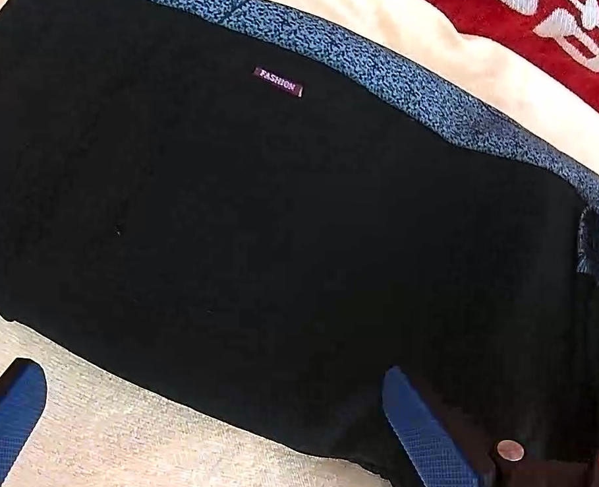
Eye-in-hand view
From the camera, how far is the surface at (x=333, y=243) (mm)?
158 mm
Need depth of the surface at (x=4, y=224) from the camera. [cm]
11.3 cm
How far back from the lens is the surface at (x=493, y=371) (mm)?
154 mm
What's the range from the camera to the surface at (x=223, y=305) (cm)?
13.8 cm
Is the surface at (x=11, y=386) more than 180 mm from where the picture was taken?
nope
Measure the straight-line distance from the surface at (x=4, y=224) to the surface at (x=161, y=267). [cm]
5.9 cm
